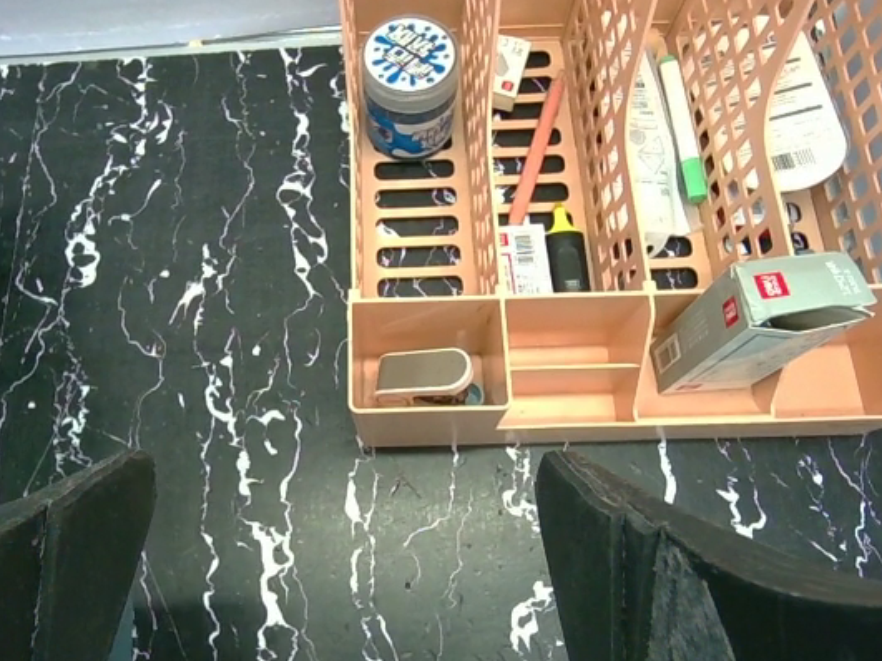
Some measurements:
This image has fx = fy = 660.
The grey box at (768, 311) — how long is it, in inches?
Estimated 4.7 inches.

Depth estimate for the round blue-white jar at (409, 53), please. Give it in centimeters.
About 41.8 centimeters.

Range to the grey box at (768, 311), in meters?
Maybe 0.287 meters.

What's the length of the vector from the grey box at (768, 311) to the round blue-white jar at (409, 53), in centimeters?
I get 27.1 centimeters.

